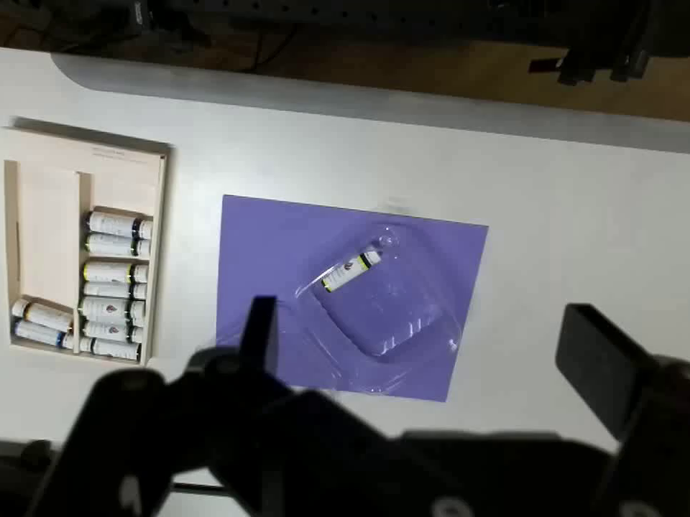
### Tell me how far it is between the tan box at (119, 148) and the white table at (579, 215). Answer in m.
About 0.553 metres.

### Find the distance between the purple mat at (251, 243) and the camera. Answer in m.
About 0.656 metres.

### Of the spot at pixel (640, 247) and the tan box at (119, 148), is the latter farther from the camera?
Nope.

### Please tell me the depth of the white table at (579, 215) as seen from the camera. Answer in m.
About 0.662 metres.

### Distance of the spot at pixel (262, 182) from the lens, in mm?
About 629 millimetres.

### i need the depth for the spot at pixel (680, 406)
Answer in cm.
About 9.9 centimetres.

